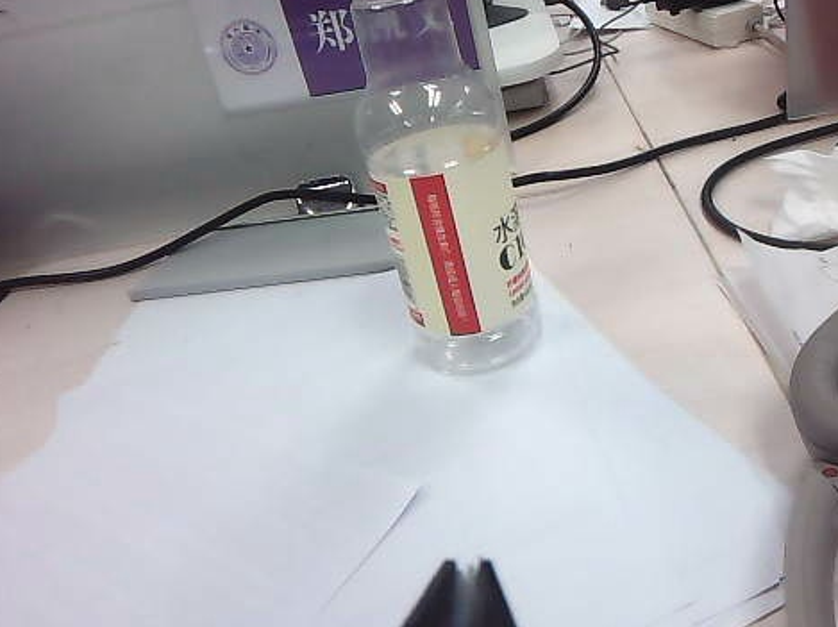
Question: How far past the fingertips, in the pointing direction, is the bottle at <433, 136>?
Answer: 10.1 in.

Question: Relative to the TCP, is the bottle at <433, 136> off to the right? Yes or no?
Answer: No.

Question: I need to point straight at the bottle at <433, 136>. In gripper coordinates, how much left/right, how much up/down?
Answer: 1.7 in left, then 2.2 in down.

